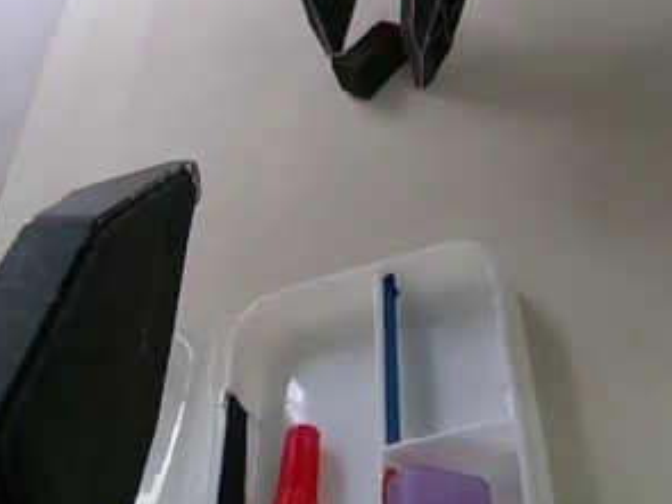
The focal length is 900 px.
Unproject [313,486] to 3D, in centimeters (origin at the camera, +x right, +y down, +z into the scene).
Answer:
(-0.6, 6.2, 25.2)

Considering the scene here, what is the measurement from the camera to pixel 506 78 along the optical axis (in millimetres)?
330

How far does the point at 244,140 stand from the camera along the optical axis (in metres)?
0.375

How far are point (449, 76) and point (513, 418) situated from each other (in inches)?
6.15

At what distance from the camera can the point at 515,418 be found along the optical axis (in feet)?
0.766

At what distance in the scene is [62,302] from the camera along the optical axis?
72 mm

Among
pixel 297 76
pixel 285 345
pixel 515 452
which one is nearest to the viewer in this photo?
pixel 515 452

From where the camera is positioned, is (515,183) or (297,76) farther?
(297,76)

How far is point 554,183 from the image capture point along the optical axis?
11.41 inches

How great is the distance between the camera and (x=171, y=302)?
0.099m

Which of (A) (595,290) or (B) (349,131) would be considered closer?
(A) (595,290)

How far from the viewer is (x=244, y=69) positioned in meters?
0.411

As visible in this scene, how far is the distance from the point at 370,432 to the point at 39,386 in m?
0.199

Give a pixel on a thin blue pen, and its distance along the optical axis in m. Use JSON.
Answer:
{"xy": [388, 352], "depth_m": 0.269}

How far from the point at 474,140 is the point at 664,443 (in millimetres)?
132

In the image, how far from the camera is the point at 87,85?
463 mm

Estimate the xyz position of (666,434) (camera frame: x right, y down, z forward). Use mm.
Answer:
(83, 46, 226)

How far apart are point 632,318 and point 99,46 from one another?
34.1 cm
